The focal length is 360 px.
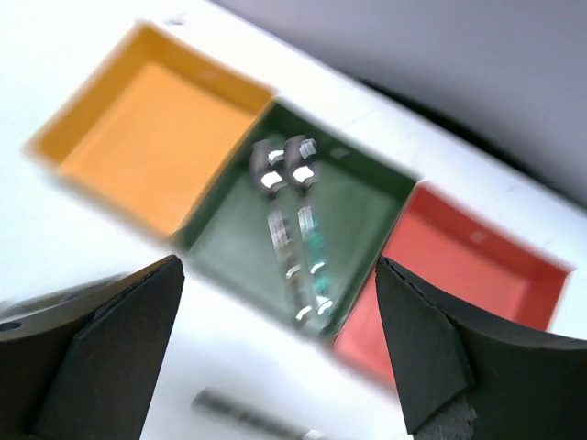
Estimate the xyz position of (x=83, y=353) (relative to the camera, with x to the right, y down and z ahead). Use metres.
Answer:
(-0.047, 0.028, 0.079)

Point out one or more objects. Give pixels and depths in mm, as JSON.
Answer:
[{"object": "green container", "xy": [220, 238], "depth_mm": 412}]

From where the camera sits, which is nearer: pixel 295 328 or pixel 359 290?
pixel 359 290

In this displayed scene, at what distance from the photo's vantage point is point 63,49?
1.535ft

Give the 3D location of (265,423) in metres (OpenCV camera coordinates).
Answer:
(-0.029, 0.201, 0.363)

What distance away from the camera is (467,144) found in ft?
1.591

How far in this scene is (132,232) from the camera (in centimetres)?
40.7

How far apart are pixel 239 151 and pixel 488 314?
346 millimetres

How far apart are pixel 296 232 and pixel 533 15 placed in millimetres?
309

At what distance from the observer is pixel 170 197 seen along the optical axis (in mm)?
422

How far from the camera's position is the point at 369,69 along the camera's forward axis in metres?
0.491

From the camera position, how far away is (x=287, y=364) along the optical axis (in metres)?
0.381

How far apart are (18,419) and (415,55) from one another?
48.5 centimetres

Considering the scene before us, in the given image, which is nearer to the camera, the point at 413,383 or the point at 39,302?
the point at 413,383

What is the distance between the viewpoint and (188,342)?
379 mm

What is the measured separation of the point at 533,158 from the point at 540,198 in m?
0.054

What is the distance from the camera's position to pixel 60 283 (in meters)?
0.384
